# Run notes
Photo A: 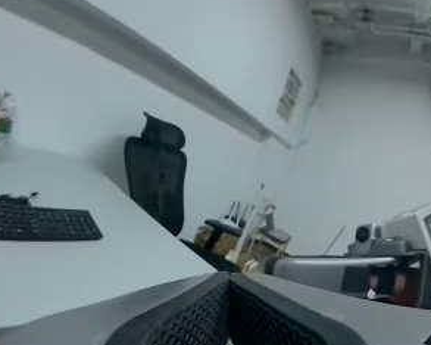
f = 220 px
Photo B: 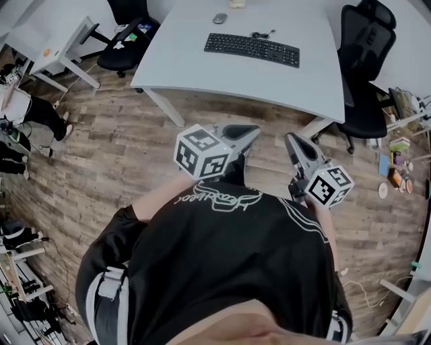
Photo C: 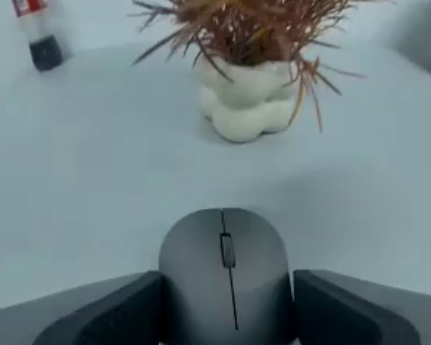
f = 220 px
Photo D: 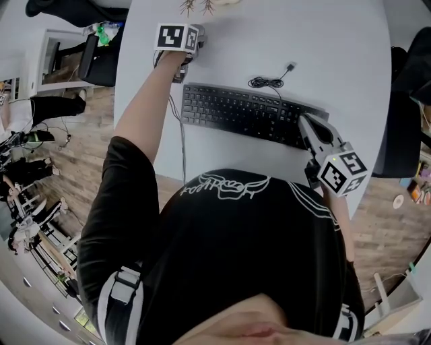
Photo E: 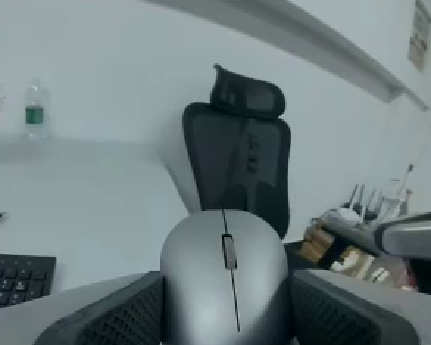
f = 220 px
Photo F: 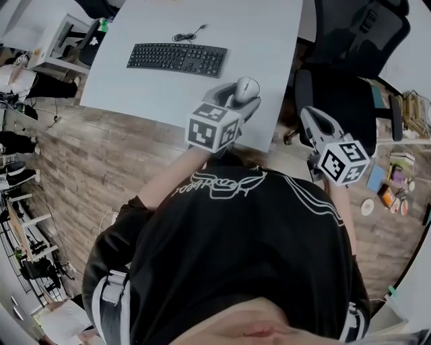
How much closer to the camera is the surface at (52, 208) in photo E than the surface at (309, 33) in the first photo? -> 1.91 meters
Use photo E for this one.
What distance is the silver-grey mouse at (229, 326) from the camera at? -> 0.08 meters
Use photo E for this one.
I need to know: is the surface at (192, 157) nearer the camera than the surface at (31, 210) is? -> no
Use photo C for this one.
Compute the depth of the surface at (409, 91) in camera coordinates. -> 0.32 meters
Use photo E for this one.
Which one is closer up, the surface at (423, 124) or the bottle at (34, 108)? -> the bottle at (34, 108)
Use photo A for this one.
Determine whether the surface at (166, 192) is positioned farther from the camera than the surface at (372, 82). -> no
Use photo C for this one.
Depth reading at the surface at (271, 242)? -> 0.10 meters
